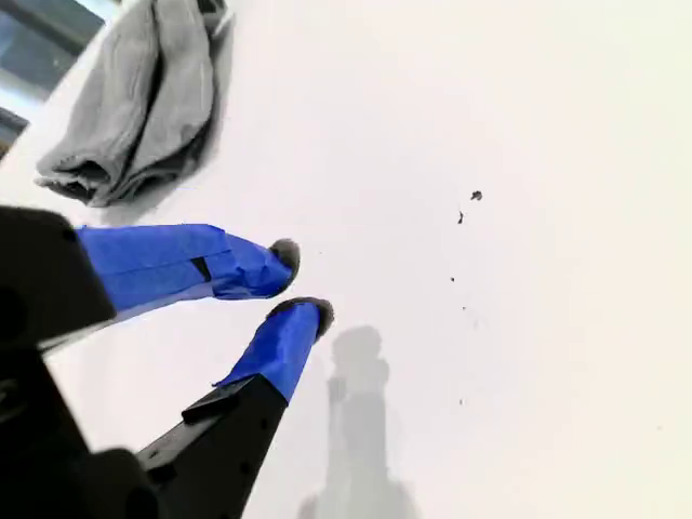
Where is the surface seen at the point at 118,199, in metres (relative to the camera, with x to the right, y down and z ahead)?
(-0.174, -0.045, 0.369)

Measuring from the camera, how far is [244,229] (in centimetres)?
23.8

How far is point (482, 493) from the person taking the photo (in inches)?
4.73

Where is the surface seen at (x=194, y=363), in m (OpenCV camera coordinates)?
(-0.071, 0.048, 0.224)

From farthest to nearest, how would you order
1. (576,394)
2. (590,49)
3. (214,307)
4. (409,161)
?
(214,307) > (409,161) > (590,49) > (576,394)

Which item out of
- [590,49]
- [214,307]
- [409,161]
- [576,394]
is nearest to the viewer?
[576,394]

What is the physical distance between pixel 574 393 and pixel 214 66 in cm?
33.2

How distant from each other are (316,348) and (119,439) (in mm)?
136

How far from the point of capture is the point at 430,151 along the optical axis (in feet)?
0.574

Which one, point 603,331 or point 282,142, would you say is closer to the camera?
point 603,331

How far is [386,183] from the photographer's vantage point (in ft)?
0.605

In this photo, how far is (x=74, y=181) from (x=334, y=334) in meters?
0.287

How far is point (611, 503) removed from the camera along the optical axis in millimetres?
102

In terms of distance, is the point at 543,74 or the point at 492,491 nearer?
the point at 492,491

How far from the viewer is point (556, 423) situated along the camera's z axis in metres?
0.115

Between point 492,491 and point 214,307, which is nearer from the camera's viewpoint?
point 492,491

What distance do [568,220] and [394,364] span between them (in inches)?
2.57

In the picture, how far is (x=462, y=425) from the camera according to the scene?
130 mm

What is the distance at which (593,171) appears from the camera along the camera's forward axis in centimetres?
13.2

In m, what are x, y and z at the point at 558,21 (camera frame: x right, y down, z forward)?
(0.068, -0.077, 0.160)

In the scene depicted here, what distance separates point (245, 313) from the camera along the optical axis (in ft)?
0.698

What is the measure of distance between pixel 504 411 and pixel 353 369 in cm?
5.4

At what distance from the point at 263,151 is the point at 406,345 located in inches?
5.85
